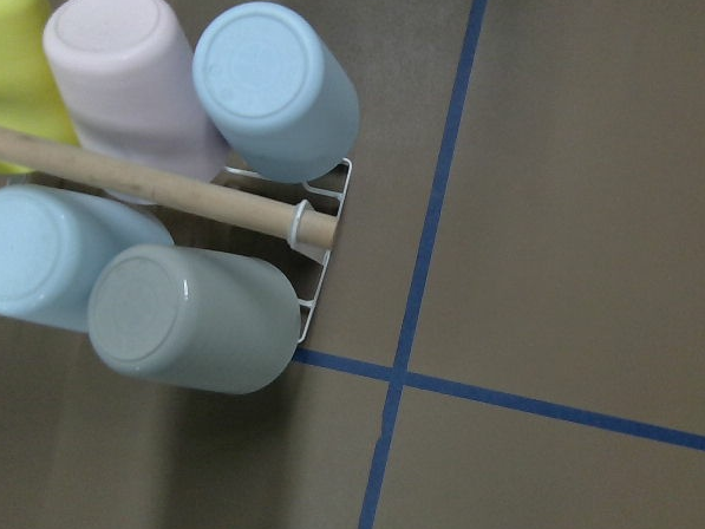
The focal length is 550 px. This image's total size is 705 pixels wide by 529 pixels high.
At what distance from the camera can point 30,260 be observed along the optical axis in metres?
0.226

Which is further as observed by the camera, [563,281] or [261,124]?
[563,281]

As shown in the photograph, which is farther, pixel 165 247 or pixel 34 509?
pixel 34 509

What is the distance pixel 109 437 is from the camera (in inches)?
14.86

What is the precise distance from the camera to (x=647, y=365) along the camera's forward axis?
1.246 ft

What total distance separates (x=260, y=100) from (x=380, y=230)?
0.172m

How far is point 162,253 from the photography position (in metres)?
0.230

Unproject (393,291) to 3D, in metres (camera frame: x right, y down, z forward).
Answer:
(0.029, 0.019, 0.383)

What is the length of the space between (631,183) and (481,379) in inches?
6.87

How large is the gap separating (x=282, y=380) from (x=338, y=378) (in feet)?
0.127

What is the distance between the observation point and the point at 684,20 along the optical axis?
0.390 m

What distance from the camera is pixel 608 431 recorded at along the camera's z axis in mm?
377

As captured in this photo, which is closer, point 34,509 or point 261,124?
point 261,124

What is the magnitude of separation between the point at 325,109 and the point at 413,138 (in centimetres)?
15.4

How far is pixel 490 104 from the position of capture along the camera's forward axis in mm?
389

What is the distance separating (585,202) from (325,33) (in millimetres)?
220

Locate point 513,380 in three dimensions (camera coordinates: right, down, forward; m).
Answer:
(0.111, 0.081, 0.380)

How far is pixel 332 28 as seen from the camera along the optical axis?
0.390m

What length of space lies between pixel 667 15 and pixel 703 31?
28mm

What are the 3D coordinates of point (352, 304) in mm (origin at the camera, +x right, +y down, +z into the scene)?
(0, 28, 382)

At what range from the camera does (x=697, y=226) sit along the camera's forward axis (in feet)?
1.263
